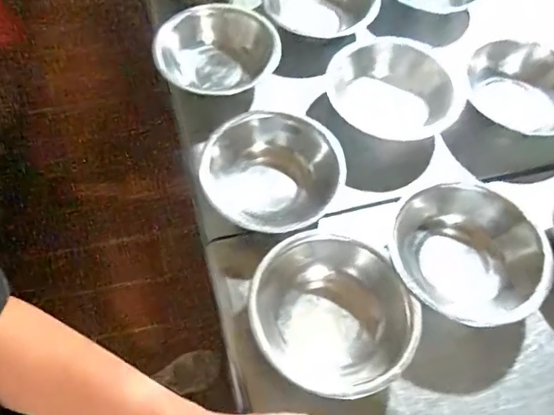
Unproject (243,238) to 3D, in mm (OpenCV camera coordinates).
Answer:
(-50, 44, 678)

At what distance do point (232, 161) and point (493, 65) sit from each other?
43.1cm

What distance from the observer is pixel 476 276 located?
64.1 cm

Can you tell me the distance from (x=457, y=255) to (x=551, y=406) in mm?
199

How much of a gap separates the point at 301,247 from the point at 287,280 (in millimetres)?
46

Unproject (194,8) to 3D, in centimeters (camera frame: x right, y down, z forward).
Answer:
(-14.2, -33.3, 80.2)

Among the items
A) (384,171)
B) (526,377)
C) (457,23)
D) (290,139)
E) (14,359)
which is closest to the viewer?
(14,359)

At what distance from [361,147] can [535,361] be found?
0.367 metres

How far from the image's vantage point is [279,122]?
697mm

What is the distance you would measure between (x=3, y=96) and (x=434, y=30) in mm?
1266

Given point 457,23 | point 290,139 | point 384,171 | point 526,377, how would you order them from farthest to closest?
1. point 457,23
2. point 384,171
3. point 290,139
4. point 526,377

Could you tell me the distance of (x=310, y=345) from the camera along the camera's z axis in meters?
0.594

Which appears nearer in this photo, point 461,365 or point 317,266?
point 317,266

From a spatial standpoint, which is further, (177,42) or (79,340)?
(177,42)

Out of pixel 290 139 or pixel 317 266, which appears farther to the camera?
pixel 290 139

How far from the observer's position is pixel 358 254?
0.611 m

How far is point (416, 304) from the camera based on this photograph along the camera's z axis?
0.587 metres

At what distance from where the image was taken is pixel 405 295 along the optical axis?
23.61 inches

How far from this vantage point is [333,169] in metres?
0.650

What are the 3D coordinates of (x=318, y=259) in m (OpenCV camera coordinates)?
(0.049, 0.067, 0.620)

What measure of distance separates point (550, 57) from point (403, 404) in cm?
54.7

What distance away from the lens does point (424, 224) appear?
0.681 meters

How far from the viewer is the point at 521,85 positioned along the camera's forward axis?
0.781 m
